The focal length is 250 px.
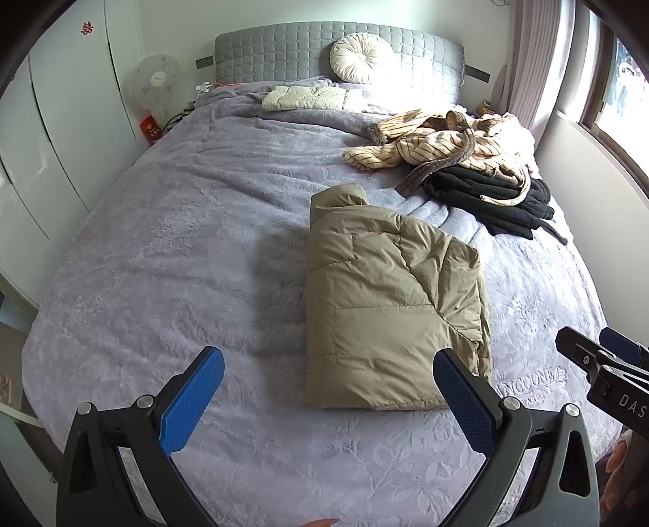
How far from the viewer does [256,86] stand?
3.698ft

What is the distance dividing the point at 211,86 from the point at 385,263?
1.732 m

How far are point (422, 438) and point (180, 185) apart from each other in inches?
35.83

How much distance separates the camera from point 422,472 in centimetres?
26.6

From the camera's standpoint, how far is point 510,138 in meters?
0.502

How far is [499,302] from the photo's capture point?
1.452ft

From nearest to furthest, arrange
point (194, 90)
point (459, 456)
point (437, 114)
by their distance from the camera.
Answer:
point (459, 456)
point (437, 114)
point (194, 90)

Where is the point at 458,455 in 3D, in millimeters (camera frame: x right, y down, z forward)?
(206, 277, 275)

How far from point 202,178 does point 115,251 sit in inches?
14.07

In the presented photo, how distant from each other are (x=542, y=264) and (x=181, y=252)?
3.072ft

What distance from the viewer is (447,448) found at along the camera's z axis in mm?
285

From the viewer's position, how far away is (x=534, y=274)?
0.487 m

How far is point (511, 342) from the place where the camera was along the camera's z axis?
389 millimetres

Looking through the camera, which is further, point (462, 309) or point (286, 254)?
point (286, 254)

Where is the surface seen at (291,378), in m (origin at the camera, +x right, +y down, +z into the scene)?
(-0.054, 0.157, 0.364)

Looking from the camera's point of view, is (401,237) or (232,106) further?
(232,106)

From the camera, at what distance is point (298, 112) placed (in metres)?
0.926

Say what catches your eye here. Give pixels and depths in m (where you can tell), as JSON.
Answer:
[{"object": "folded black garment", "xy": [484, 211], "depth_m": 0.549}, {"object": "grey quilted headboard", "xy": [297, 54]}, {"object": "striped beige robe", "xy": [442, 142], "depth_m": 0.556}, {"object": "standing fan", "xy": [154, 81]}, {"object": "bed", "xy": [170, 227], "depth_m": 0.564}, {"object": "round cream cushion", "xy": [357, 56]}]
